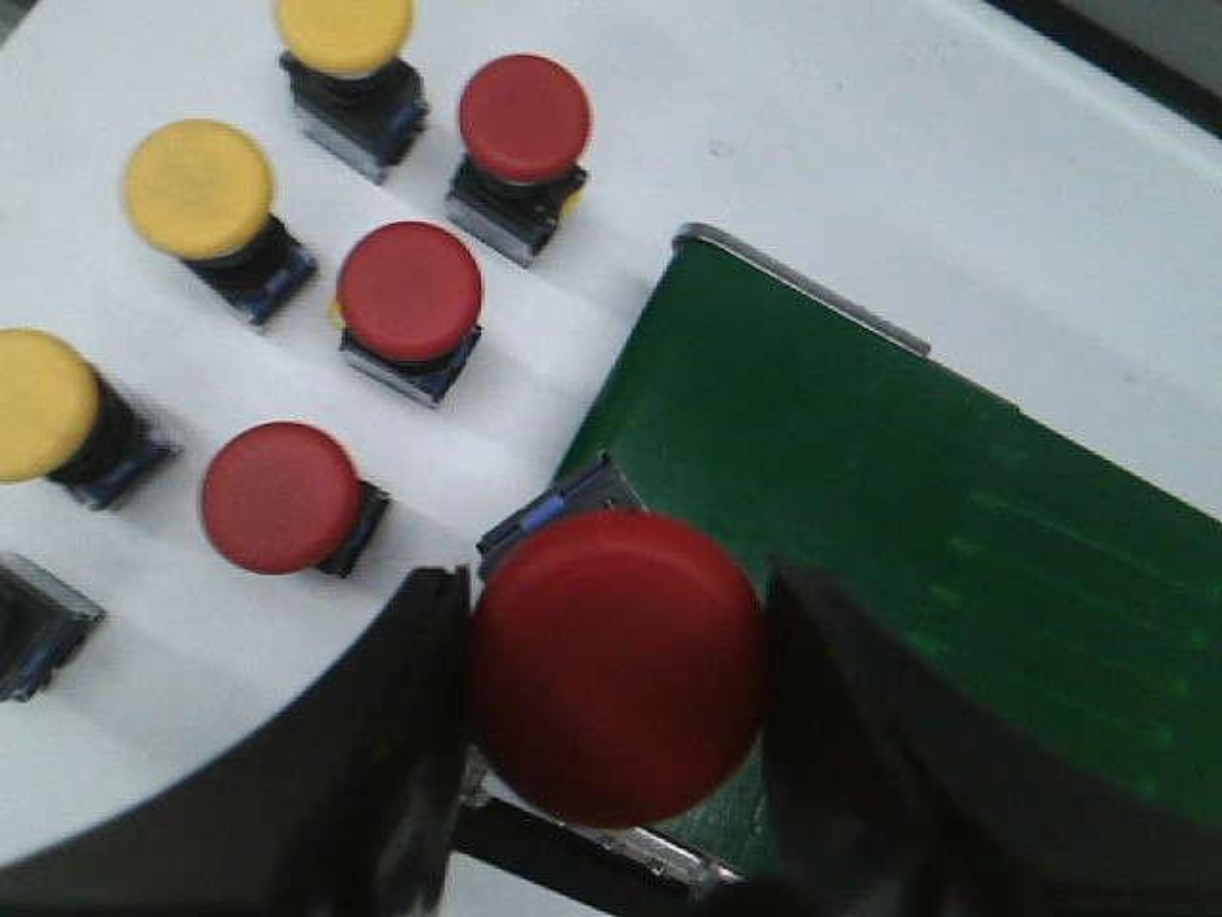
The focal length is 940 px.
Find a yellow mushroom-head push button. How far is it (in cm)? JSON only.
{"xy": [197, 186], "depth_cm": 24.8}
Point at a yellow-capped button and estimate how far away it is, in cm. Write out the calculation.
Position in the image: (337, 37)
Edges: (285, 38), (405, 38)
Apparent size = 405 − 285 = 120 px
Actual size ≈ 3.2 cm
Depth = focal length × actual size / apparent size = 940 × 3.2 / 120 = 25.1 cm
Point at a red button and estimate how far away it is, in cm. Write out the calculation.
Position in the image: (617, 629)
Edges: (618, 511), (618, 826)
Apparent size = 826 − 511 = 315 px
Actual size ≈ 3.6 cm
Depth = focal length × actual size / apparent size = 940 × 3.6 / 315 = 10.7 cm
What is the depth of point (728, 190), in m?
0.353
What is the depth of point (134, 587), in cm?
29.8
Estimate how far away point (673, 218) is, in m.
0.347
